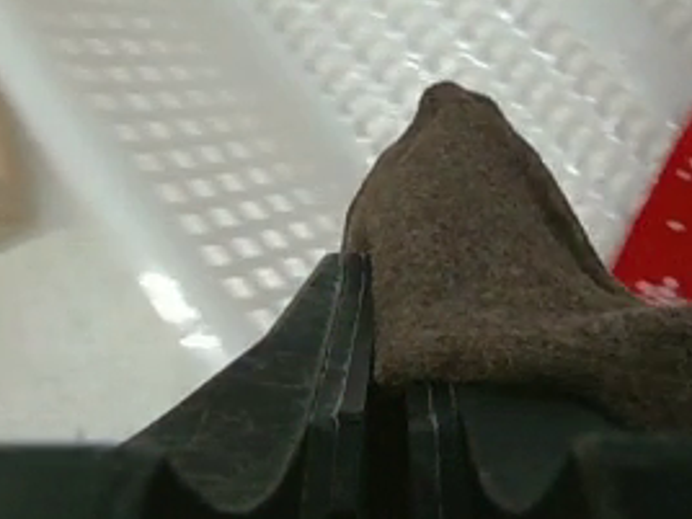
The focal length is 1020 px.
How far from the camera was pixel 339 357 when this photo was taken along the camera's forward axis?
103 mm

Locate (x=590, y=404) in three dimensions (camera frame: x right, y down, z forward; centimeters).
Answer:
(2.1, 1.3, 9.0)

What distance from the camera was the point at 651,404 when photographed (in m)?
0.096

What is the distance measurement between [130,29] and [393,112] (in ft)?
0.292

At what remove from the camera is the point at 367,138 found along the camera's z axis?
338 millimetres

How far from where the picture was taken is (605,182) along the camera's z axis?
1.031ft

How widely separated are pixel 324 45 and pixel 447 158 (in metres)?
0.210

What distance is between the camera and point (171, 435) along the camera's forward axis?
0.085 m

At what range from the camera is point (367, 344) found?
0.109 m

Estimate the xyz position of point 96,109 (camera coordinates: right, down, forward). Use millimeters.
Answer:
(-66, -40, 269)

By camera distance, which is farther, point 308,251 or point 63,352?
point 63,352

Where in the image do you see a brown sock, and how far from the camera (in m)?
(670, 355), 0.098 m

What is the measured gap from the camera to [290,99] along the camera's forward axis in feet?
1.122

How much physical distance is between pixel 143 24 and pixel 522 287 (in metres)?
0.225

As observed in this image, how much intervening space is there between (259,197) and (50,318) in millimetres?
121

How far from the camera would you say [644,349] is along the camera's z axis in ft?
0.318

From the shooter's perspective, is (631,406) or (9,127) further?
(9,127)

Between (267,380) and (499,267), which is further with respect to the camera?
(499,267)
